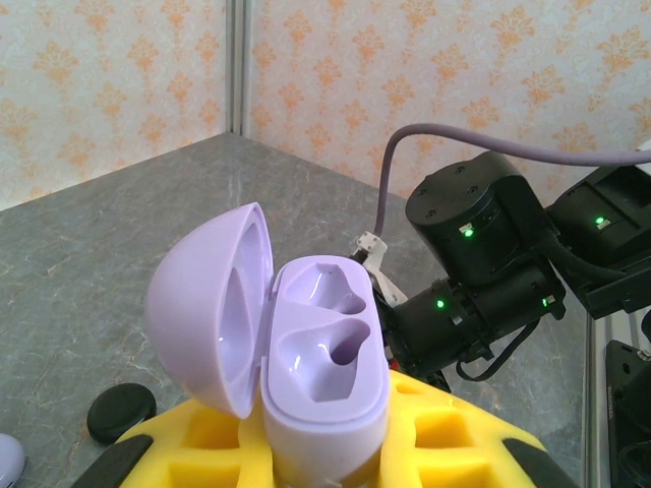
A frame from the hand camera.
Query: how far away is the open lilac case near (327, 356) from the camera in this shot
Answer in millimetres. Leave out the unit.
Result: 70
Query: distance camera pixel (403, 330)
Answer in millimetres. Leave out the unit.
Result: 285
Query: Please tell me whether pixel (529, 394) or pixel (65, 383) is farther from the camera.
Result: pixel (529, 394)
